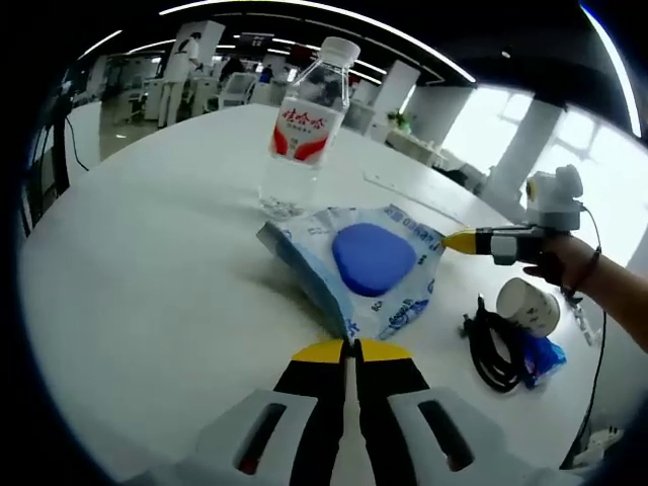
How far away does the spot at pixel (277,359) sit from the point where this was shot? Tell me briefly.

Around 10.9 centimeters.

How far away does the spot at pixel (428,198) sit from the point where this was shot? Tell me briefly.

Around 48.4 centimeters.

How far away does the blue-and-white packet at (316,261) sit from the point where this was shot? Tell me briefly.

Around 14.1 centimeters.

